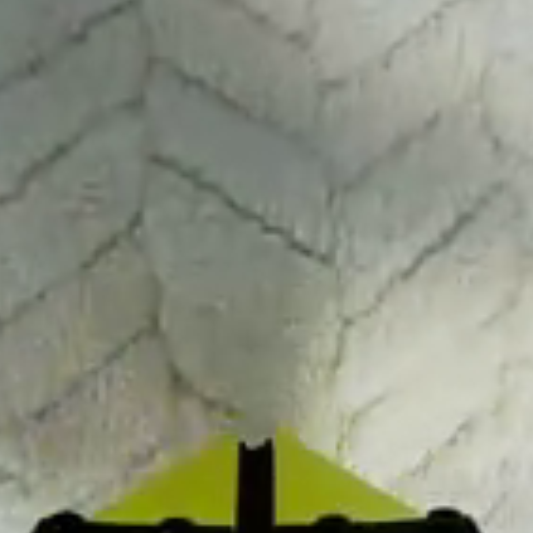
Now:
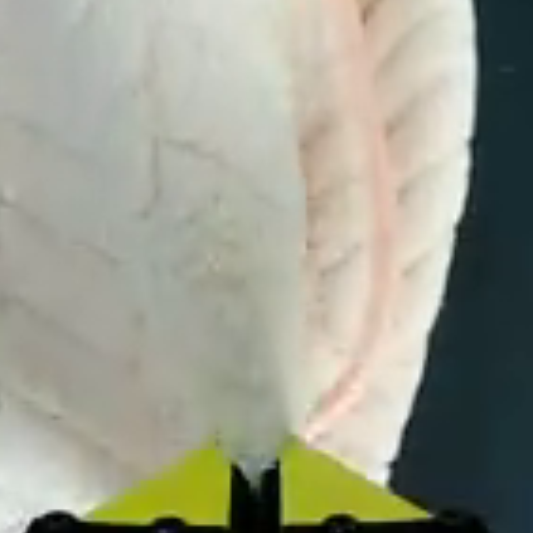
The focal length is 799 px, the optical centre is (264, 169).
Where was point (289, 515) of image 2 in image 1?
on the gripper
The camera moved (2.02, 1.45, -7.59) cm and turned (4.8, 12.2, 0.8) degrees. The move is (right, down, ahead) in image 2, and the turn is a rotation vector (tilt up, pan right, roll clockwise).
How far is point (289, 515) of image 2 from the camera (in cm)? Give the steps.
Match in image 1: it moves with the camera, so can't triangulate
Estimated depth ≈ 8.4 cm
